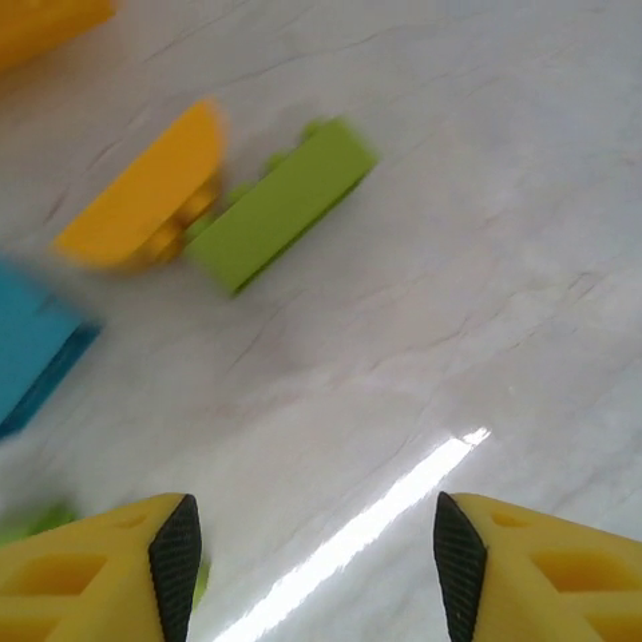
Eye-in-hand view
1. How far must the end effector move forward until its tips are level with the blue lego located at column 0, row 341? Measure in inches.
about 2.5 in
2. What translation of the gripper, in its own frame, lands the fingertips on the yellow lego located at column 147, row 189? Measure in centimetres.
left by 4.9 cm, up by 4.0 cm and forward by 8.8 cm
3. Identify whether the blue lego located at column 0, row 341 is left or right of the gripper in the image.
left
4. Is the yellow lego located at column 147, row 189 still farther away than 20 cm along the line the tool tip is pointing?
no
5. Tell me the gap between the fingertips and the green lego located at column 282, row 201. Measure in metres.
about 0.098 m
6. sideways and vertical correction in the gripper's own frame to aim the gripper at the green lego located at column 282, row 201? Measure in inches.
left by 0.4 in and up by 1.4 in
